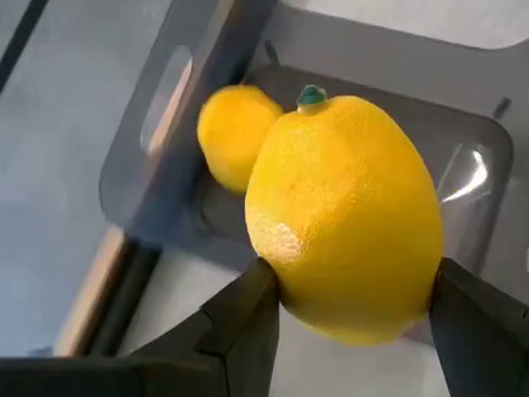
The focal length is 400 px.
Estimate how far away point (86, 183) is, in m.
1.137
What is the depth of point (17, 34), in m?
1.218
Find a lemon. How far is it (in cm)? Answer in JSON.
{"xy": [344, 215], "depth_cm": 8.4}
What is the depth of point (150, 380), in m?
0.038
